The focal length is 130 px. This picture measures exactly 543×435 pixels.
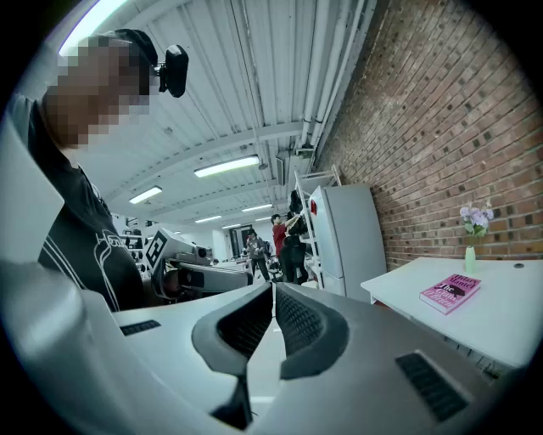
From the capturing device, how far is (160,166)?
2.068 metres

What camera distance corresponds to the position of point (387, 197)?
3.298 feet

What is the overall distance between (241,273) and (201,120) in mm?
2374

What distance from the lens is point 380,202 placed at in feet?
3.654

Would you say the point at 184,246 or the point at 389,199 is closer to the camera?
the point at 184,246

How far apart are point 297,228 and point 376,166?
4.615 feet

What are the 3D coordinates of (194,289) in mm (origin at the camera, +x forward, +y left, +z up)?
(158, 113, -102)

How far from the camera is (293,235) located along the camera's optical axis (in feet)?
6.710

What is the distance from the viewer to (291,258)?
204.4cm

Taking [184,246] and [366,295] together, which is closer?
[184,246]

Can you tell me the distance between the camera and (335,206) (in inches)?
45.27

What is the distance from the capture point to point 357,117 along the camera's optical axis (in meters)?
1.068

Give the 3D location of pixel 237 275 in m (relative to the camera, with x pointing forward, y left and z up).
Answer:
(0.163, 0.046, -0.075)

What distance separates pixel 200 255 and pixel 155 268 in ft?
0.292

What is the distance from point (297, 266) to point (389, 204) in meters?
1.581

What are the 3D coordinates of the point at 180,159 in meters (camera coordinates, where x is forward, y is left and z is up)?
(2.040, 1.772, 1.186)

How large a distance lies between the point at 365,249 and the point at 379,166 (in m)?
0.855

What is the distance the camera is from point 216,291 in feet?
0.508

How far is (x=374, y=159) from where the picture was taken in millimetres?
1053
